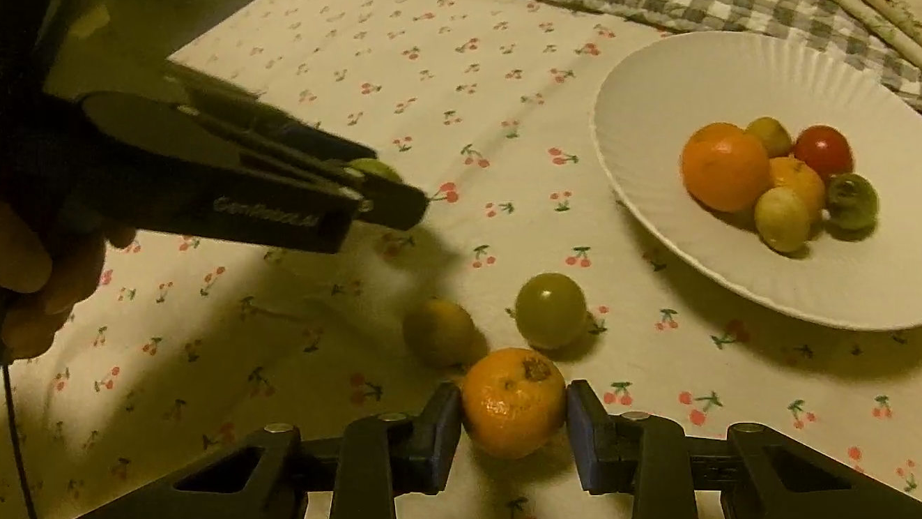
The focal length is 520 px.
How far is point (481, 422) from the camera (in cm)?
12.7
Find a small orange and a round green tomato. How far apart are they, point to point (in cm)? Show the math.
Small orange: pixel (512, 395), depth ≈ 12.7 cm
Round green tomato: pixel (550, 307), depth ≈ 18.8 cm
Gap in the image plane ≈ 2.2 cm
Depth gap = 18.8 - 12.7 = 6.1 cm
Straight-line distance = √(gap in the image plane² + depth gap²) = √(2.2² + 6.1²) = 6.5 cm
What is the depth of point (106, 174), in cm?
8.5
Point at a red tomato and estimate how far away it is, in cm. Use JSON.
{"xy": [821, 146], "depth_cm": 22.3}
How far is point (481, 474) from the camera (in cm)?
17.1
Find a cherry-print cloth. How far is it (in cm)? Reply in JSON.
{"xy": [202, 342], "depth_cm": 20.9}
